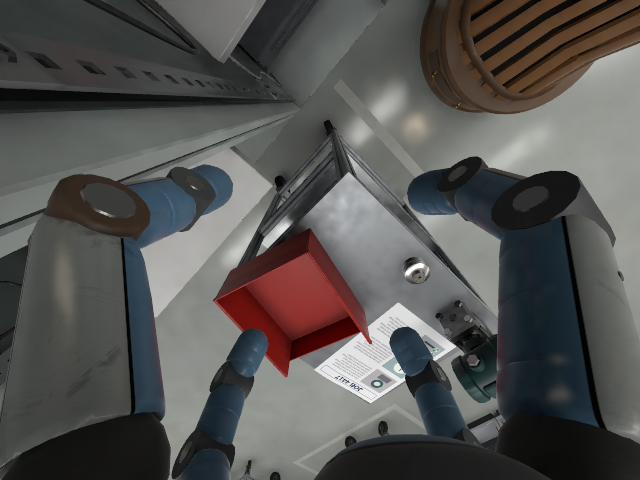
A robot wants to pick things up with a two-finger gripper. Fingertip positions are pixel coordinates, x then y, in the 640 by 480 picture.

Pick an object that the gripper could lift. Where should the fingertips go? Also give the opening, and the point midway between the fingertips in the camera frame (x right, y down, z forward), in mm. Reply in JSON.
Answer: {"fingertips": [[399, 276], [431, 261]], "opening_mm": 71, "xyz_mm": [194, 60, 563]}

